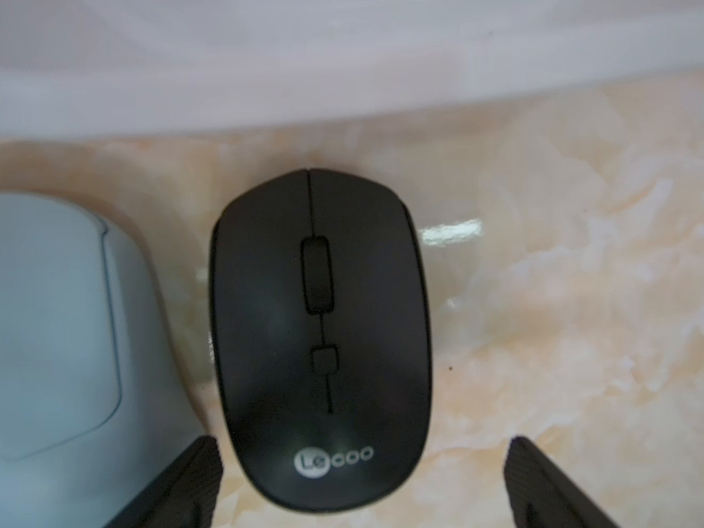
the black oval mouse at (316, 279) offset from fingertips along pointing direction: 0.5 inches
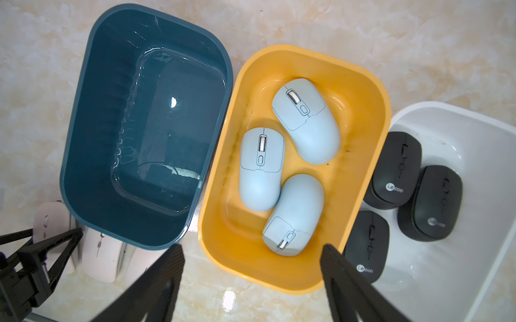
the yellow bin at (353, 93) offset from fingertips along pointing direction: 6.3 inches
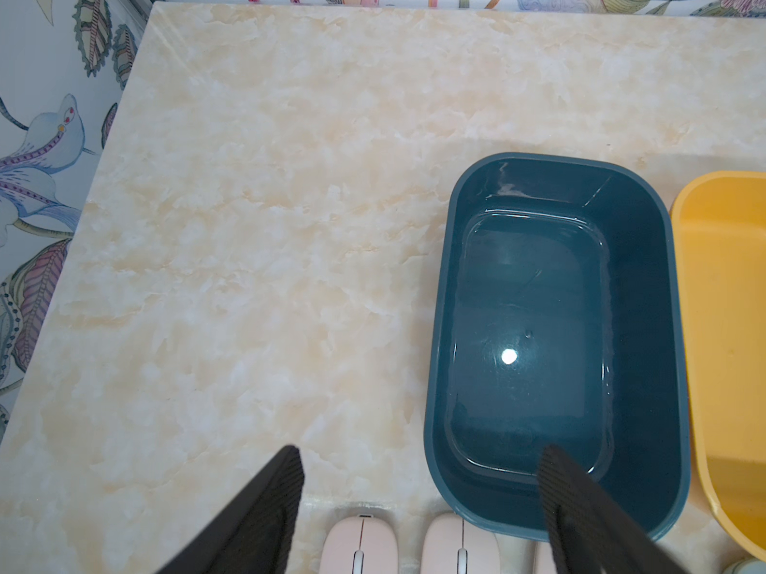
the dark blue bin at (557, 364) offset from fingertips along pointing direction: 6.0 inches
